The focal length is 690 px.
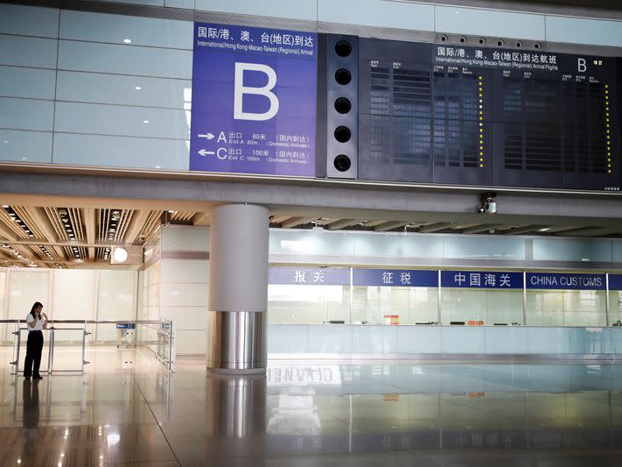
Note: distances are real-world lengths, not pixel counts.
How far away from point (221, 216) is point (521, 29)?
7172 mm

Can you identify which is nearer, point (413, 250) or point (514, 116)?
point (514, 116)

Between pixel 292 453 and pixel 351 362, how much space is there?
44.8ft

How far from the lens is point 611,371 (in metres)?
15.8

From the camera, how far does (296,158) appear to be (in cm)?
1300

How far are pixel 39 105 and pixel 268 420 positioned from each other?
773cm

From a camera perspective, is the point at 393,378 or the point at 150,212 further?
the point at 150,212

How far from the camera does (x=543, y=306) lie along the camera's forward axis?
20911 millimetres

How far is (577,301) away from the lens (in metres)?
21.0

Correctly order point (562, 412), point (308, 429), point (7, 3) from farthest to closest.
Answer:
point (7, 3) > point (562, 412) > point (308, 429)

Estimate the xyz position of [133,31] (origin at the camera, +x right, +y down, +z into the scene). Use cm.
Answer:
(-325, -370, 1271)

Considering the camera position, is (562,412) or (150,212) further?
(150,212)

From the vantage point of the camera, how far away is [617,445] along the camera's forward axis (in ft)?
20.1

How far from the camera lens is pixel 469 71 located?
1350cm

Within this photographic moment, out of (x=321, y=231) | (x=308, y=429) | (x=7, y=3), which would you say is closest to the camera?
(x=308, y=429)

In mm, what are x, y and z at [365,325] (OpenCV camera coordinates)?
(1544, 2614, 19598)

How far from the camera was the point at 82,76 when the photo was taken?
12.4 metres

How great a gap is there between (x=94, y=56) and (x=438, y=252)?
37.6 ft

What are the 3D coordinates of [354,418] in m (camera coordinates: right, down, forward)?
(0.48, 2.04, 7.63)

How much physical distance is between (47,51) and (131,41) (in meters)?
1.46

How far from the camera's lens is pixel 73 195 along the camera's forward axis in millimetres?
12902

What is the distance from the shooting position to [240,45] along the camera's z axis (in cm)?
1297

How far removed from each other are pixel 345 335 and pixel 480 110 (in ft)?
27.3
